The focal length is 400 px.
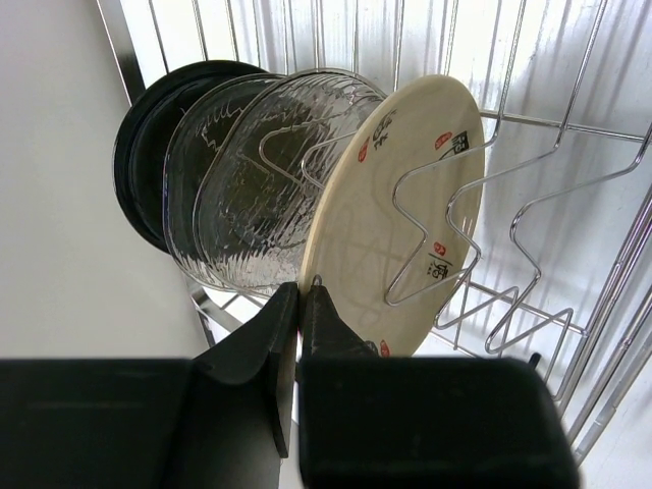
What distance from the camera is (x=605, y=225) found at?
0.209 m

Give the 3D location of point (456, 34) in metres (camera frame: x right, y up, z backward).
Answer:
(0.076, 0.117, -0.216)

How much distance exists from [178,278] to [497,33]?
0.632 m

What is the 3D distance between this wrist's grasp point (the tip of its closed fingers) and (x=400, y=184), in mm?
61

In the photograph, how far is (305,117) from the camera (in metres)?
0.221

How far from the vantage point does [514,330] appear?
0.282 metres

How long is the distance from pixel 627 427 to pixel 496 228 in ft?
0.508

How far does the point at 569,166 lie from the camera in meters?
0.208

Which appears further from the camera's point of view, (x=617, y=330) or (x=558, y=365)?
(x=558, y=365)

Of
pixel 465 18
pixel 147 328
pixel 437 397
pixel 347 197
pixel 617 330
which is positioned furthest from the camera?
pixel 147 328

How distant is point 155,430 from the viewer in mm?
34

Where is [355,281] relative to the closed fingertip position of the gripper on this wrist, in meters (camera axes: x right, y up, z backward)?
(0.021, 0.003, -0.021)

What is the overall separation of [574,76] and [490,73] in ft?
0.132

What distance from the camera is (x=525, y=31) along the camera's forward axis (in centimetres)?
19.4

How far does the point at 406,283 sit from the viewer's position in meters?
0.193

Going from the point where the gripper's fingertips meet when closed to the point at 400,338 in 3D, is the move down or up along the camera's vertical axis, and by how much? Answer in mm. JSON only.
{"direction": "down", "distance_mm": 30}

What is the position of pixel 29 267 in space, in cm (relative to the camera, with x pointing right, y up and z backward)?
(-38.0, -2.5, -52.0)

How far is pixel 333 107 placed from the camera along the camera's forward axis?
0.735ft

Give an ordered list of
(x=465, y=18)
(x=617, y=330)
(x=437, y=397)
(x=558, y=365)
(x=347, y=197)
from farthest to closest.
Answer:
(x=558, y=365), (x=617, y=330), (x=465, y=18), (x=347, y=197), (x=437, y=397)

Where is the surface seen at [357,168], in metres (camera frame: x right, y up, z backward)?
(0.014, 0.028, -0.143)

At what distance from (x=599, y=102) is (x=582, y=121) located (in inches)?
0.43

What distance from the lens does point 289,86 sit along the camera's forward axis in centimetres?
21.2

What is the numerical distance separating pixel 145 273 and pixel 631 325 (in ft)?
2.074

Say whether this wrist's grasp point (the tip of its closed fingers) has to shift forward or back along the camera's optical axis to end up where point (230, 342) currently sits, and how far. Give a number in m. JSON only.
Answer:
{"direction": "back", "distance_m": 0.060}

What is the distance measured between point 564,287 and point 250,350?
226mm

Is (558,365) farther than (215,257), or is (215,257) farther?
(558,365)

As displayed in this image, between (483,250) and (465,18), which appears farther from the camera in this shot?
(483,250)
